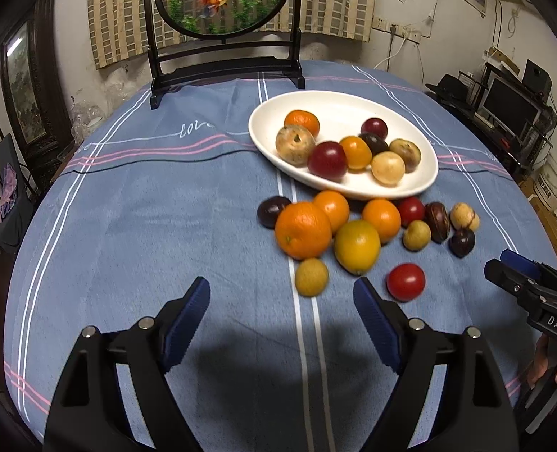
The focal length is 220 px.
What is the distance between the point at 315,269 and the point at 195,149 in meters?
0.223

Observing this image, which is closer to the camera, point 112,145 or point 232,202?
point 232,202

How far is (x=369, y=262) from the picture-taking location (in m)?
0.153

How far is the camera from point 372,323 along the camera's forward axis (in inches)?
3.43

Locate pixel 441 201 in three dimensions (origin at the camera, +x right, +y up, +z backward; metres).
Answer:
(0.205, 0.029, -0.223)

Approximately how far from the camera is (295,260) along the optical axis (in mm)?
178

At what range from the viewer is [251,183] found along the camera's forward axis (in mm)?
230

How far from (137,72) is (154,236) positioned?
4.031ft

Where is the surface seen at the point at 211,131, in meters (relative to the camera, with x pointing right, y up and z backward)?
(-0.091, 0.128, -0.269)

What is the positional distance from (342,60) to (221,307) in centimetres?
127.3

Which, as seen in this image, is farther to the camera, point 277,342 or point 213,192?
point 213,192

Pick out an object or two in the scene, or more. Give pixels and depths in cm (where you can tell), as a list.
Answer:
- yellow-green citrus (356, 246): 15.3 cm
- small tan fruit (311, 277): 14.9 cm
- blue striped tablecloth (154, 215): 20.0 cm
- red tomato (406, 281): 14.1 cm
- white oval plate (338, 106): 32.5 cm
- monitor (511, 103)

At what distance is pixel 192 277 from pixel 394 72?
1.428m

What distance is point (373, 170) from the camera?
0.724 ft

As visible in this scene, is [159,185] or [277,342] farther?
[159,185]

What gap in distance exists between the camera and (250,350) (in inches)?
5.30

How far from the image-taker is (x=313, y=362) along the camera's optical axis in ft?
0.427

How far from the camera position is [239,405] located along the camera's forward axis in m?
0.109
